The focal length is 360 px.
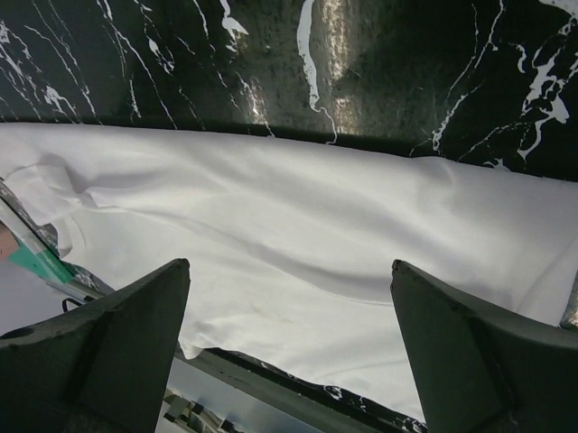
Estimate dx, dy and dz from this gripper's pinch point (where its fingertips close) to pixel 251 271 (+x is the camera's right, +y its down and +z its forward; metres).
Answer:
(-0.034, 0.026, 0.162)

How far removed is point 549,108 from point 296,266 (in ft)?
0.613

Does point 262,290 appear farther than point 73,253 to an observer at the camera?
No

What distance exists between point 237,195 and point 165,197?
0.219ft

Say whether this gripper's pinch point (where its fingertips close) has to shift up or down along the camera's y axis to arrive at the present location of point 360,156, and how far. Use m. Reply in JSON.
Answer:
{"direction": "up", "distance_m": 0.049}

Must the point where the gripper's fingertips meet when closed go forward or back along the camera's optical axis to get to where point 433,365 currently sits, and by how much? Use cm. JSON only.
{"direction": "back", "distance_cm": 4.4}

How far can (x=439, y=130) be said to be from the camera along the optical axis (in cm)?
14.9

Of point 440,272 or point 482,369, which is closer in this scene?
point 482,369

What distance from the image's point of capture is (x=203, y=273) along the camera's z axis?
362 mm

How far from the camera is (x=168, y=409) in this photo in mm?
2336

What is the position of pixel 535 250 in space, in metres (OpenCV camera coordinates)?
(0.115, 0.014, 0.165)

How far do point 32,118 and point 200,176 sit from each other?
0.197 m

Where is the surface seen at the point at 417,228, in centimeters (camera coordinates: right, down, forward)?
(6.5, 0.4, 18.4)

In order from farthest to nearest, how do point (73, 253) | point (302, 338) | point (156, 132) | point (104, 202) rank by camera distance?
point (73, 253), point (302, 338), point (104, 202), point (156, 132)

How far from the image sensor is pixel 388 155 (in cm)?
16.1

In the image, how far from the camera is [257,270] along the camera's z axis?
305 millimetres

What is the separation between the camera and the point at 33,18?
22.1cm

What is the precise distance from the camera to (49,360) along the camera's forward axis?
64mm

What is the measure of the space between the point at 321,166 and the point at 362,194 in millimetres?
25

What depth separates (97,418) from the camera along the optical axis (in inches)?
3.13

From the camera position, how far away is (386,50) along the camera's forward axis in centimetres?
13.7

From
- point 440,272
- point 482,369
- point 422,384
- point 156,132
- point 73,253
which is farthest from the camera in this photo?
point 73,253

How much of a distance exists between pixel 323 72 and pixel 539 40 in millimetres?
79

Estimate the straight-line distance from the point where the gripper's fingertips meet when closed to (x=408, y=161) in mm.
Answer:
71

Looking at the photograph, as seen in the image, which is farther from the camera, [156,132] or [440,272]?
[156,132]

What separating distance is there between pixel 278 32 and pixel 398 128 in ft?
0.221

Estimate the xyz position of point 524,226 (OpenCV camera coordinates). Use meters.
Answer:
(0.106, 0.003, 0.160)
